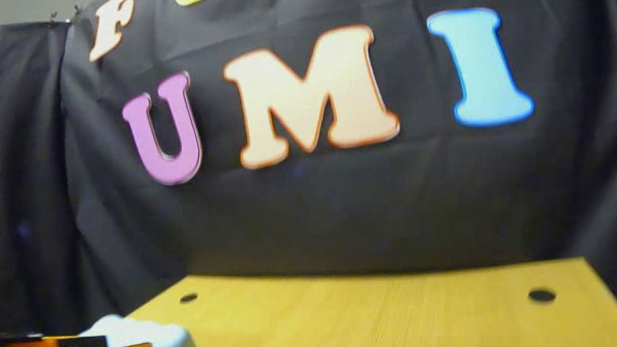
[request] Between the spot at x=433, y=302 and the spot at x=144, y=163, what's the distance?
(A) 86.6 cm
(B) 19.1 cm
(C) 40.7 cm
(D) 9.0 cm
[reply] (A) 86.6 cm
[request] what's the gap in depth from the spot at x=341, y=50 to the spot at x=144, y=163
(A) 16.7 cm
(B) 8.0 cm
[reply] (A) 16.7 cm
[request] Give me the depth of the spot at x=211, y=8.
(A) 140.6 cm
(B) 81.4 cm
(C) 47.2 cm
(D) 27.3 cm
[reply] (B) 81.4 cm
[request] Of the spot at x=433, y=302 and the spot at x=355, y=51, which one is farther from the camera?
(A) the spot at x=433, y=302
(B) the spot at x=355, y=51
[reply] (B) the spot at x=355, y=51
